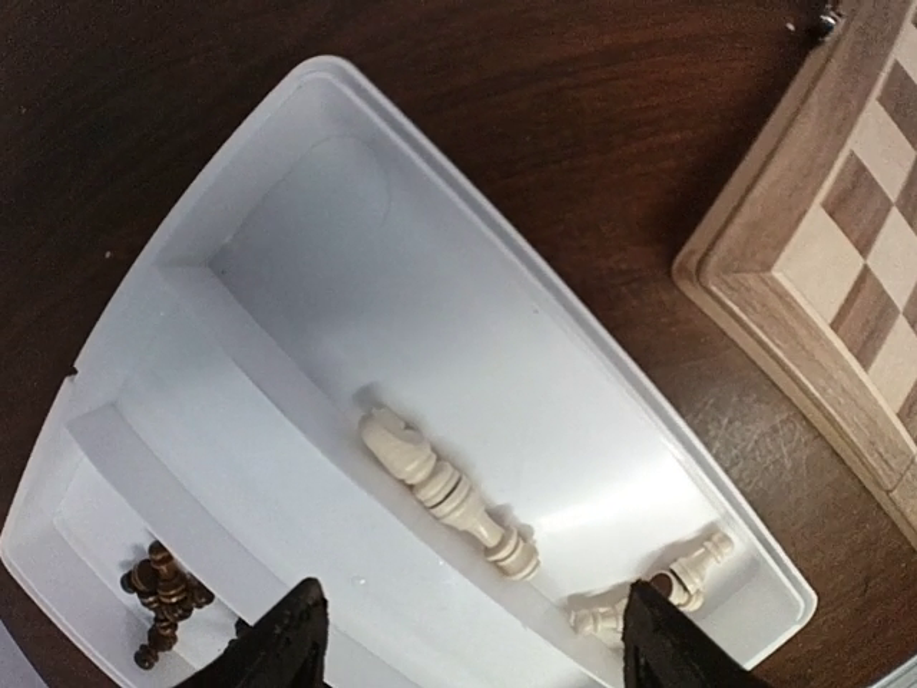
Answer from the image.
I'd like the distance from the camera to the white tray seen at <472, 330>.
Options: 2.9 in | 6.5 in
6.5 in
how much up/down does the arm need to go, in the end effector's frame, to face the checkered wooden board seen at <846, 271> straight on
Options: down by 2.3 in | up by 2.3 in
up by 2.3 in
Tell me whether the checkered wooden board seen at <846, 271> is left or right of the end effector.
Options: left | right
right
